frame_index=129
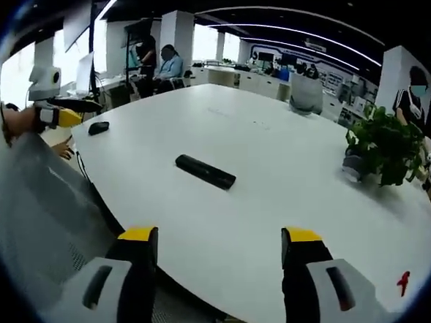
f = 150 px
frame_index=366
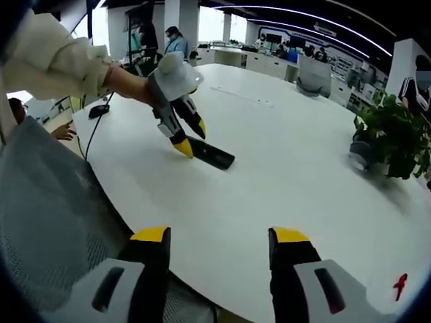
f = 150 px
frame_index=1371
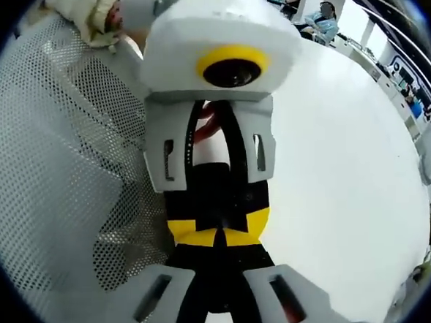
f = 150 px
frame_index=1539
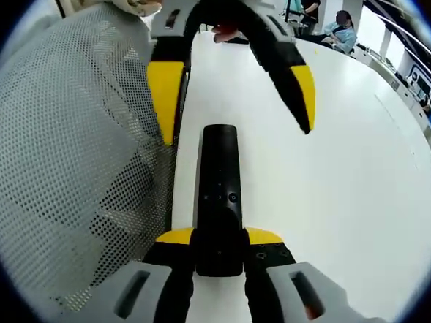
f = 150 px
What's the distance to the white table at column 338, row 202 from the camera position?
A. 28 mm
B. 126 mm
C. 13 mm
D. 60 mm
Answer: B
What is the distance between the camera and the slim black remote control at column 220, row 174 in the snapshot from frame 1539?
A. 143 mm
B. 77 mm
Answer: A
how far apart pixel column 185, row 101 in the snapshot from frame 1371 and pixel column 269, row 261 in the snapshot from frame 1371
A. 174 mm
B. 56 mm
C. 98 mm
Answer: C
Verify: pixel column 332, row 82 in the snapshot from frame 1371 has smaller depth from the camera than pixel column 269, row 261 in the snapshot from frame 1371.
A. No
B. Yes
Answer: A
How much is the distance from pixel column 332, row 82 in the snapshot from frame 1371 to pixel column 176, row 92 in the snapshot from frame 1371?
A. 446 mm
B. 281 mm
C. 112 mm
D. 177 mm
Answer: A
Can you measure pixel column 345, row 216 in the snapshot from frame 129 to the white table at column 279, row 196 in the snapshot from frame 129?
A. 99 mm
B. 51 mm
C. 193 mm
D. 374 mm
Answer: C
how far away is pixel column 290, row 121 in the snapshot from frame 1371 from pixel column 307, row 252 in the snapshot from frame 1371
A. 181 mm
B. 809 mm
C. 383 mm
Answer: A
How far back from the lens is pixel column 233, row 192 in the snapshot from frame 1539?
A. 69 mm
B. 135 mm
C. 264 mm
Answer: B
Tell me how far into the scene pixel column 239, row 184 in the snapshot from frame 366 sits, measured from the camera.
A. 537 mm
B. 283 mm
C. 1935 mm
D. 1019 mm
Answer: B
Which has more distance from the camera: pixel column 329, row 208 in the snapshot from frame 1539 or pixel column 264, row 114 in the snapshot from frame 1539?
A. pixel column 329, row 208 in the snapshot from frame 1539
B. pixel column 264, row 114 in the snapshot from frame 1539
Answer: B
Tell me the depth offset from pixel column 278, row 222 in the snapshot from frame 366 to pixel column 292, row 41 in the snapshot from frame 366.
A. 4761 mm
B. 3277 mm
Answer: B
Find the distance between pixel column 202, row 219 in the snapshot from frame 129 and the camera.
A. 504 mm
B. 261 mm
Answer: B
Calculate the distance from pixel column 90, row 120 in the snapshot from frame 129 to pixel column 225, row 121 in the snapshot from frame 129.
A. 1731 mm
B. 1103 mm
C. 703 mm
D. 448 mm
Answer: C
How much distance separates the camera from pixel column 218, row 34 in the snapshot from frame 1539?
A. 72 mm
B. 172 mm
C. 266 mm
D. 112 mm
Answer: D
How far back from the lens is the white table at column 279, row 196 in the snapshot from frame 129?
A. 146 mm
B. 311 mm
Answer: B
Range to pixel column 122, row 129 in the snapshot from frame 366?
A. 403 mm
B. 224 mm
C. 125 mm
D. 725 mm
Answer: A
